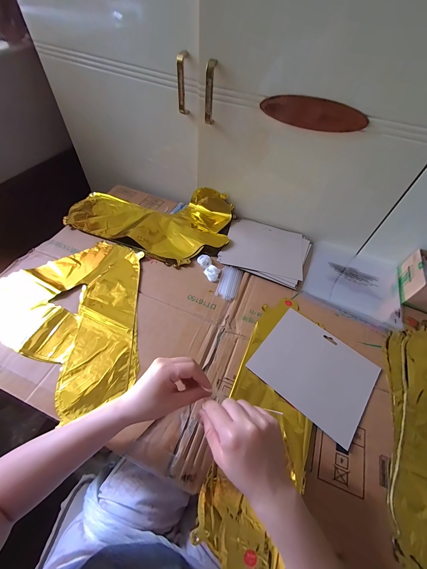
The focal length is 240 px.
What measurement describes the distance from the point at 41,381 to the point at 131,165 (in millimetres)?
920

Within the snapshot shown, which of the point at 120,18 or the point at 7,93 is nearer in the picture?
the point at 7,93

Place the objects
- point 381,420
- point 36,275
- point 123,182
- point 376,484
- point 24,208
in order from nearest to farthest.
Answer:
point 376,484 → point 381,420 → point 36,275 → point 24,208 → point 123,182

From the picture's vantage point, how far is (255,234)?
2.075 ft

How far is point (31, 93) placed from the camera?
0.81 metres

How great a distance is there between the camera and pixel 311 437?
37.5 cm

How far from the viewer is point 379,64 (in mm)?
552

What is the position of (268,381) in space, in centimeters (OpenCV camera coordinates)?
(9.5, 16.9, 41.4)

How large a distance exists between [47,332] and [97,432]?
0.24 metres

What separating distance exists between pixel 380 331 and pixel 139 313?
0.49m

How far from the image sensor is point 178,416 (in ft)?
1.26

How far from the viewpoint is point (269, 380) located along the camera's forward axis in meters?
0.42

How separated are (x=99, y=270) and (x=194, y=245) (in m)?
0.22

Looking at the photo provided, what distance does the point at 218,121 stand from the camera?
52.0cm

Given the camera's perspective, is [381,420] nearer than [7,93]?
Yes

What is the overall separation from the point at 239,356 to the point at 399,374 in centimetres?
29.5

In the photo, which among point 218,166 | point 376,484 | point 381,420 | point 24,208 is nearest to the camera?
point 376,484

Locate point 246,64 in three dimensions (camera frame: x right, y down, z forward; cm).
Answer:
(11.8, -78.6, 85.3)

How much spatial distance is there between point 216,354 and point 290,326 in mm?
159

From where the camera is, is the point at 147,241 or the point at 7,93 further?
the point at 7,93

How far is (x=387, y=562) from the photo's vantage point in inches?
11.96

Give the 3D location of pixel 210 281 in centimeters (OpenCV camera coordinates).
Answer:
(-0.7, -0.7, 53.8)

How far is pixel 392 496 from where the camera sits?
13.35 inches
